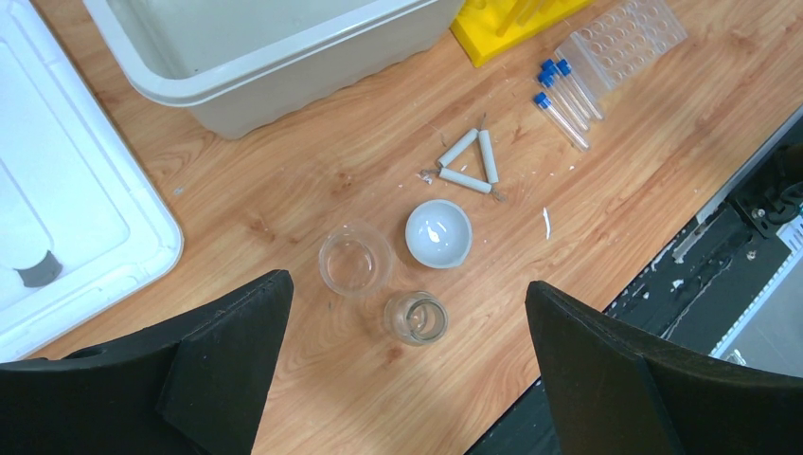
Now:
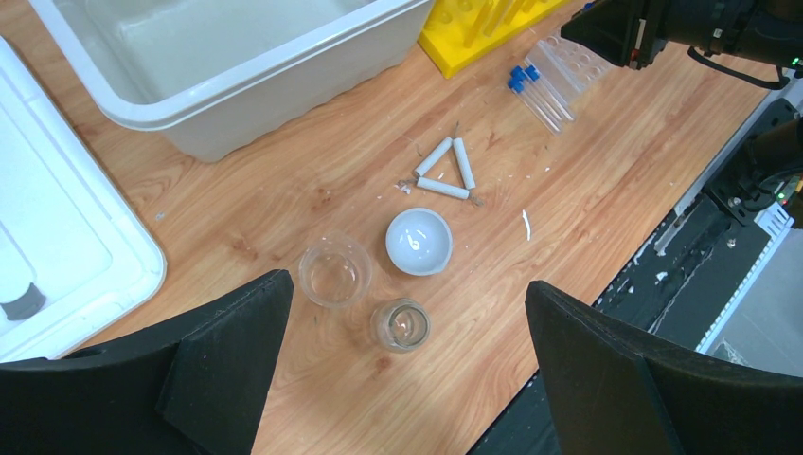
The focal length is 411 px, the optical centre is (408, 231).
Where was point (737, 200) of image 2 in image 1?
[761, 212]
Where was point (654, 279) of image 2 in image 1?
[670, 286]
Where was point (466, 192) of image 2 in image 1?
[488, 187]
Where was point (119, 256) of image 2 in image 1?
[137, 229]
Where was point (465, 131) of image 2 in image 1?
[491, 123]
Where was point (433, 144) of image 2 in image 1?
[458, 135]
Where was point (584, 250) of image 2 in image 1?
[602, 253]
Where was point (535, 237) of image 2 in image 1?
[554, 236]
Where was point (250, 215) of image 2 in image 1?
[269, 196]
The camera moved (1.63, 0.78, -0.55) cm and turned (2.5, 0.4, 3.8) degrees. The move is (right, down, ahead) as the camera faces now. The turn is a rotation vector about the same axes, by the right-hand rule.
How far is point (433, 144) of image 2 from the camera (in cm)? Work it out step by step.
Match in image 1: (458, 135)
Lens distortion: small
Corrected for the turn = (458, 135) rotated by (-2.5, -0.4, -3.8) degrees = (449, 151)
Parallax in x = 449 − 433 = 16 px
Pixels from centre = 449 − 408 = 41 px
Depth = (focal length × move right − pixels from centre × move ahead) ÷ parallax = (411 × 1.63 − 41 × (-0.55)) ÷ 16 = (669.93 − (-22.55)) ÷ 16 = 692.48 ÷ 16 = 43.3 cm
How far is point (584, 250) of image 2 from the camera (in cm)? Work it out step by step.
Match in image 1: (602, 253)
Lens distortion: small
Corrected for the turn = (602, 253) rotated by (-2.5, -0.4, -3.8) degrees = (601, 258)
Parallax in x = 601 − 584 = 17 px
Pixels from centre = 601 − 408 = 193 px
Depth = (focal length × move right − pixels from centre × move ahead) ÷ parallax = (411 × 1.63 − 193 × (-0.55)) ÷ 17 = (669.93 − (-106.15)) ÷ 17 = 776.08 ÷ 17 = 45.7 cm
